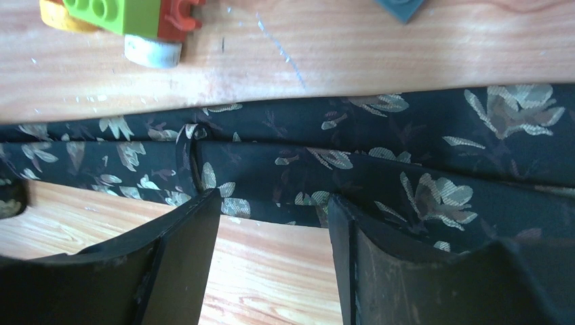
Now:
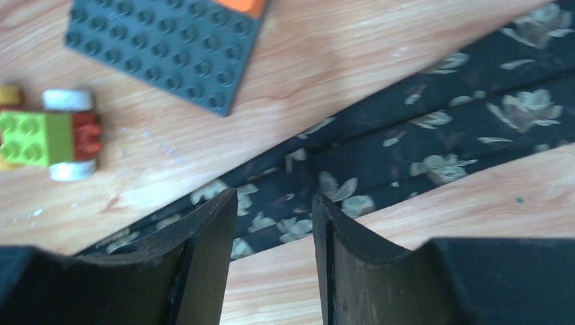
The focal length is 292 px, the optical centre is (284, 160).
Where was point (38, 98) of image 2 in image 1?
out of view
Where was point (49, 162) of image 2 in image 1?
[124, 30]
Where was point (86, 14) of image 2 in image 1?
out of view
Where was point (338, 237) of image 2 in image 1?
on the gripper
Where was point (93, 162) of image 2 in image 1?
[178, 49]
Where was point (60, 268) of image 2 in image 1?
on the gripper
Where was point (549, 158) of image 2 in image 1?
out of view
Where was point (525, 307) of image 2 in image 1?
on the gripper
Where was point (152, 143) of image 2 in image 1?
[265, 41]
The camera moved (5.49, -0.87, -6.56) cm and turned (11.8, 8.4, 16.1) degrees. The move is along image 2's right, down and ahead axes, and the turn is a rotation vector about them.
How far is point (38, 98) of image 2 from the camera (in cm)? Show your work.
Same point in image 1: out of view, so can't triangulate
Estimated depth ≈ 22.4 cm
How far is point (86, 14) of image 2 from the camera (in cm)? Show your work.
Same point in image 1: out of view, so can't triangulate
Estimated depth ≈ 19.3 cm
